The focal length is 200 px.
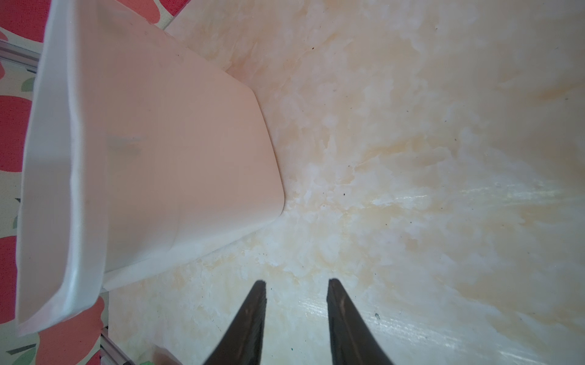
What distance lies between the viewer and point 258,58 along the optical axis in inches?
11.22

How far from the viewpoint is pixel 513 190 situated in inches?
5.50

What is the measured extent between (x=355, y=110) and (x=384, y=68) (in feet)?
0.136

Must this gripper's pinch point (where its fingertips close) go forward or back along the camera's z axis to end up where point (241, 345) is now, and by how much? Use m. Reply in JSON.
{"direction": "back", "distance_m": 0.033}

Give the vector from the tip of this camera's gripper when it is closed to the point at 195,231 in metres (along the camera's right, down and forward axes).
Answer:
(-0.072, -0.014, 0.055)

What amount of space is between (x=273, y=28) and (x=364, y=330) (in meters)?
0.314

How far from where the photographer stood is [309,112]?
9.20 inches

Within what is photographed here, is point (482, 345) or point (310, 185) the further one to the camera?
point (310, 185)

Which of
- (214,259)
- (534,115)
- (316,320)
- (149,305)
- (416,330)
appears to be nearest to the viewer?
(534,115)

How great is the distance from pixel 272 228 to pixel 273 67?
7.64 inches

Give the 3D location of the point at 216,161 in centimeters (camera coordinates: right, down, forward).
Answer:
(-6.6, -1.3, 17.6)

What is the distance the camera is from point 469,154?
0.153m

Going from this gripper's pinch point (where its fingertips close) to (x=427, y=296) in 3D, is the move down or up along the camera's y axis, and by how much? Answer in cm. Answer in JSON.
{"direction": "down", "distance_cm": 3.9}

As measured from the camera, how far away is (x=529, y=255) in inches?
5.29

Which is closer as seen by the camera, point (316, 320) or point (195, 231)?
point (195, 231)

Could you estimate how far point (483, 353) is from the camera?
14.4 centimetres

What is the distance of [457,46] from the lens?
0.161m

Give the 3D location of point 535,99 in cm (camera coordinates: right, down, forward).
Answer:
(16.2, -4.8, 13.6)

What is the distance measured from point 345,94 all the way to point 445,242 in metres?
0.151

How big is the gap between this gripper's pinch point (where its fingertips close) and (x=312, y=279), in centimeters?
13.8

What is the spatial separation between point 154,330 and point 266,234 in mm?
365

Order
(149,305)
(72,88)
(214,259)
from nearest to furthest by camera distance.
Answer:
(72,88)
(214,259)
(149,305)

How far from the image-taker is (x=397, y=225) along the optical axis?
178 millimetres

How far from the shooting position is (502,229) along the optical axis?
0.466 ft

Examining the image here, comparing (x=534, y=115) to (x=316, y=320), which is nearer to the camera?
(x=534, y=115)

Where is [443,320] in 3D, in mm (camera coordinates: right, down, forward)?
(116, 103, 157)

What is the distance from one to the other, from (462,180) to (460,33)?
0.356 ft
